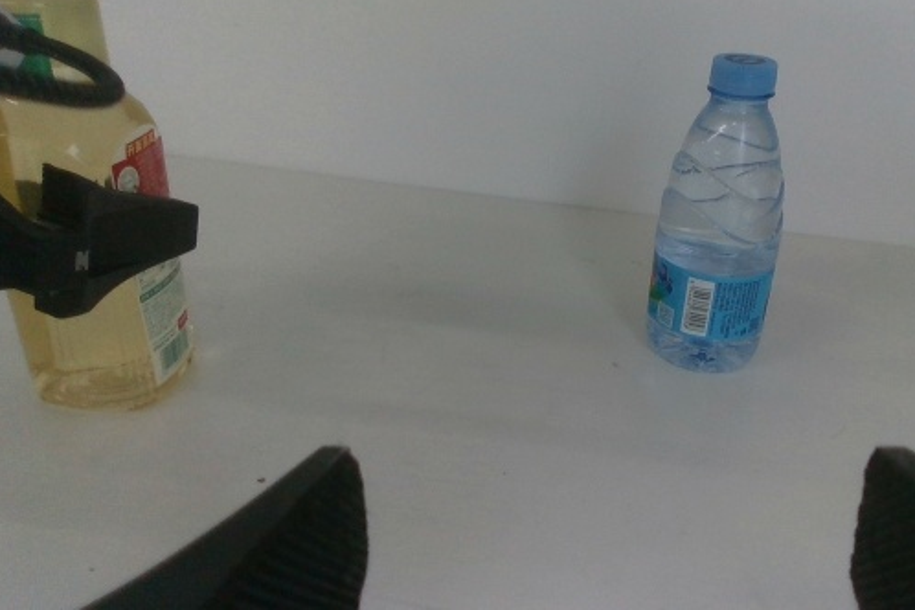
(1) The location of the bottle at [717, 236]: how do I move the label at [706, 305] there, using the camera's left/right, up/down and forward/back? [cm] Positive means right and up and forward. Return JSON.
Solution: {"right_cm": 0.3, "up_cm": 3.6, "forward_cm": -1.7}
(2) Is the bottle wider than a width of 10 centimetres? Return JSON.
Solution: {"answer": false}
